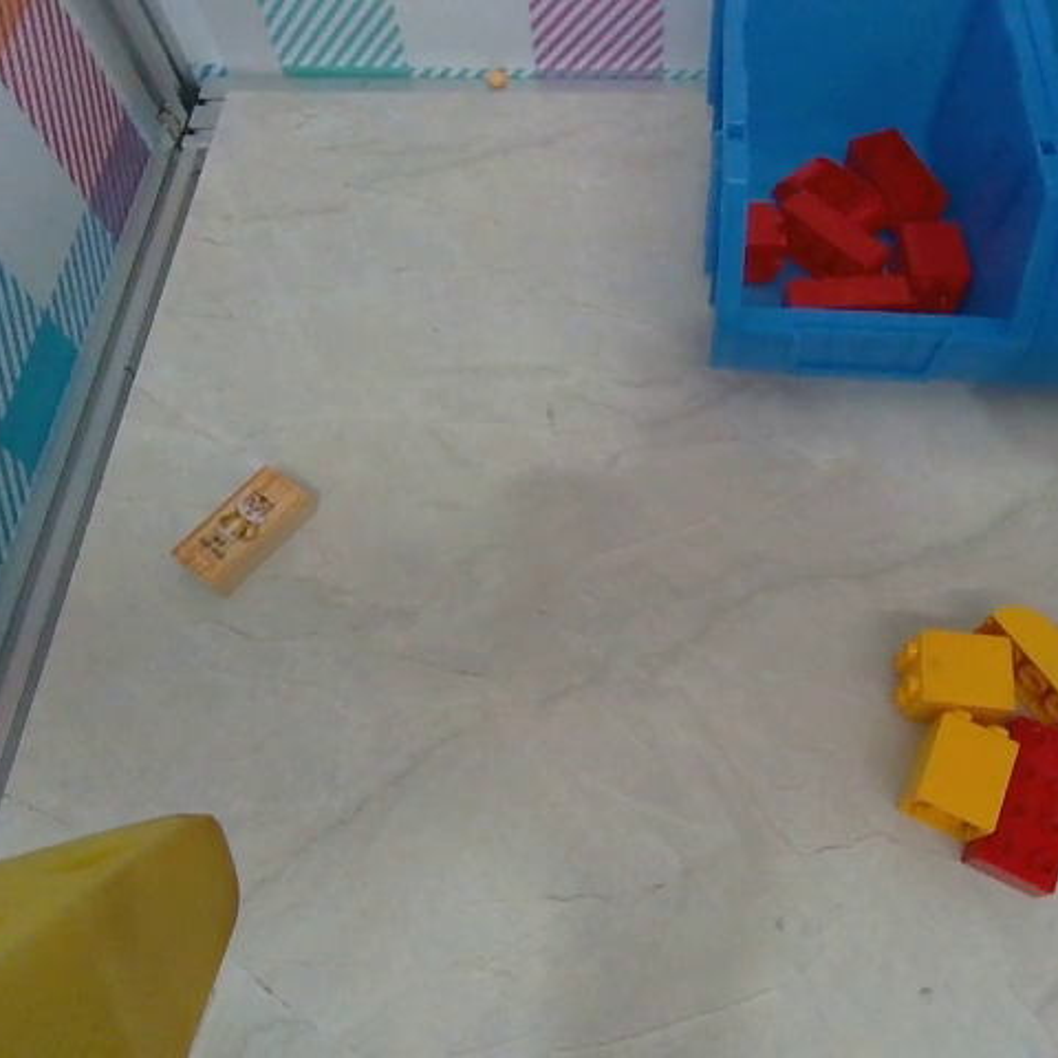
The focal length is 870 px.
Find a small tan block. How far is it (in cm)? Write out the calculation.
Position in the image: (245, 527)
Opposite edges: (196, 575), (299, 478)
Size in pixels = sqrt((299 - 196)^2 + (575 - 478)^2) = 141 px
True size ≈ 6.3 cm
Depth = focal length * true size / size in pixels = 870 * 6.3 / 141 = 38.9 cm
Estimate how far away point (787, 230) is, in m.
0.480
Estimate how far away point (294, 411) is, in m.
0.448
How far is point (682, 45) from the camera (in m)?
0.578
